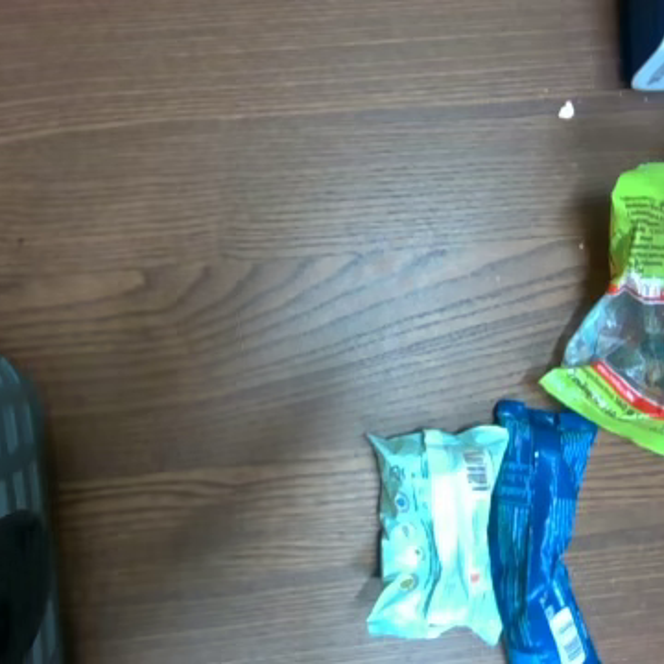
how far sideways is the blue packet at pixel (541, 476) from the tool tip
110 millimeters to the right
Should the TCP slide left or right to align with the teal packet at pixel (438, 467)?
right
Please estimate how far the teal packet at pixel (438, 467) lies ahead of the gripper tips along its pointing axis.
206 millimeters
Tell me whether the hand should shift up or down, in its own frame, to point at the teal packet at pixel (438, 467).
down
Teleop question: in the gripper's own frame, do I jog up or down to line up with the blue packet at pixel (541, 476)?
down
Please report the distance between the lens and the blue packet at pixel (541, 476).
356 millimeters
